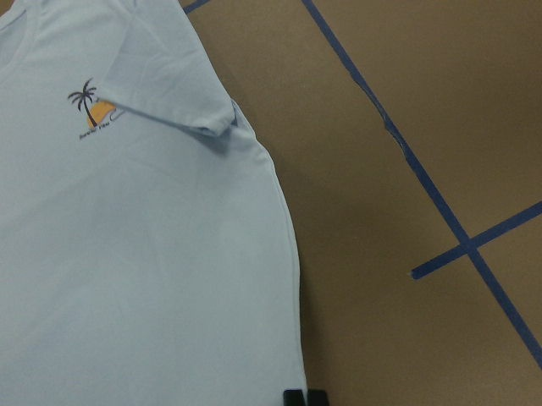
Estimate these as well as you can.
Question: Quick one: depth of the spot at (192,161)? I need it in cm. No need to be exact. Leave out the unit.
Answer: 42

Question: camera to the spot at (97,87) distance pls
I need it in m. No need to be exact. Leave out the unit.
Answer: 0.46

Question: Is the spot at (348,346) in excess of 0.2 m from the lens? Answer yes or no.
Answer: Yes.

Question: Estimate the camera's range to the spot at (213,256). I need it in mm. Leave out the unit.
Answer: 386

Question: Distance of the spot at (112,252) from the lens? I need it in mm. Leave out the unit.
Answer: 405

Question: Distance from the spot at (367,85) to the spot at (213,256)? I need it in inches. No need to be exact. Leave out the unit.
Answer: 9

